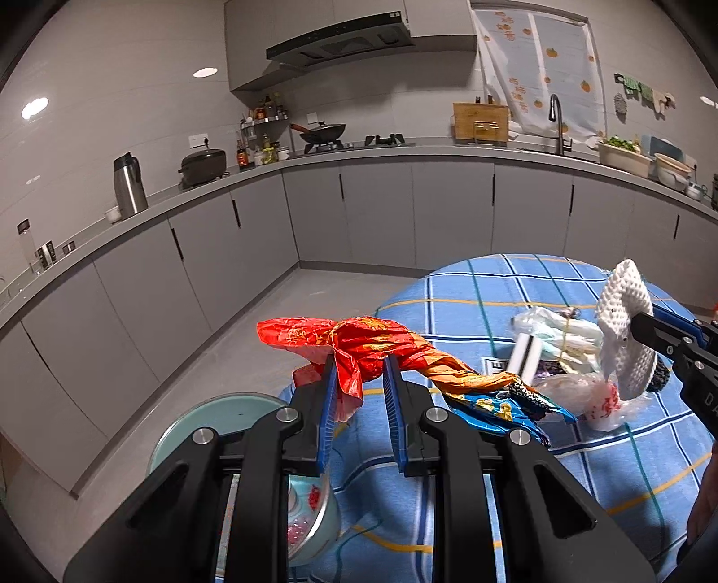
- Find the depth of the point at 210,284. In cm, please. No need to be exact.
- 124 centimeters.
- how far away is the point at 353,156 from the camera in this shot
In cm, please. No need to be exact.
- 137 centimeters.
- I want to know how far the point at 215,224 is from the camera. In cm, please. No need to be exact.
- 120 centimeters.
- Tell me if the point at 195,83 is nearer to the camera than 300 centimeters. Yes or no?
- Yes.
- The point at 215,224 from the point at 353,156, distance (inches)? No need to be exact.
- 32 inches.
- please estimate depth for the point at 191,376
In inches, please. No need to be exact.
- 45 inches.
